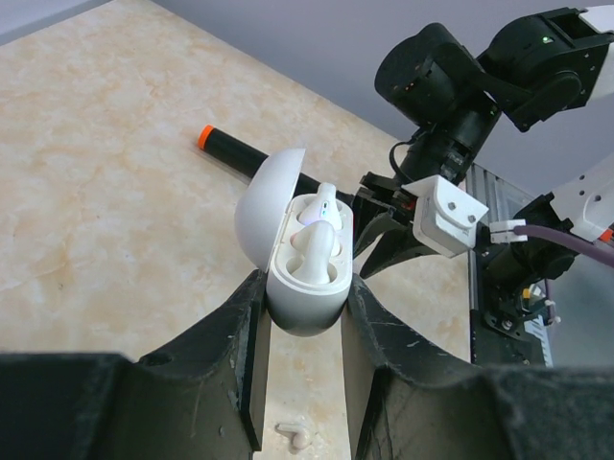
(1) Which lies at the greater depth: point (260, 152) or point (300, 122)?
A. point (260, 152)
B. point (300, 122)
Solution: B. point (300, 122)
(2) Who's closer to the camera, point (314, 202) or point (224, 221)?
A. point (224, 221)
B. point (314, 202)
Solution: B. point (314, 202)
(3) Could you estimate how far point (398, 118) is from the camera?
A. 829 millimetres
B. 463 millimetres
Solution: A. 829 millimetres
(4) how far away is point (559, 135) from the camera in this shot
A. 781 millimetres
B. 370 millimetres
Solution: A. 781 millimetres
